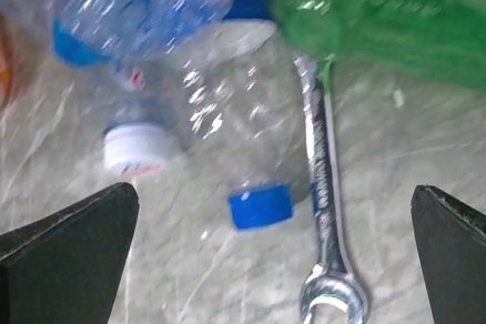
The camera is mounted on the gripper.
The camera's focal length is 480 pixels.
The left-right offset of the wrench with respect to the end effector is 2.5 centimeters right.
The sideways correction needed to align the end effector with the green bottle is 7.4 centimeters right.
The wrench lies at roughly 23.7 centimeters from the camera.
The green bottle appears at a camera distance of 18.3 centimeters.
